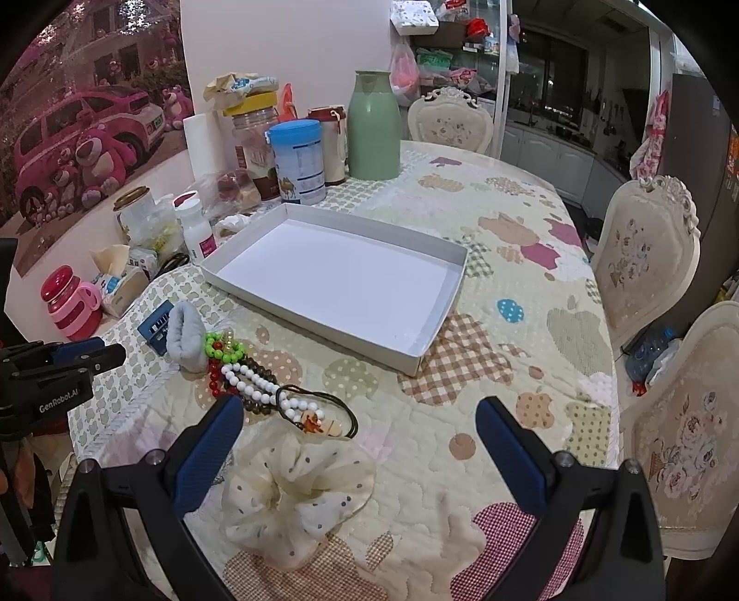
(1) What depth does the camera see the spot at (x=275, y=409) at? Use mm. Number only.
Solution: 254
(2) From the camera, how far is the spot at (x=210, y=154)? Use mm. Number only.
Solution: 479
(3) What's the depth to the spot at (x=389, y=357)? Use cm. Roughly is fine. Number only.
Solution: 27
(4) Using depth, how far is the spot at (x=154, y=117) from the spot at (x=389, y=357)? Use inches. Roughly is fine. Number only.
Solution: 25
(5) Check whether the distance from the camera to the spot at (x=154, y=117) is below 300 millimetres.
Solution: No
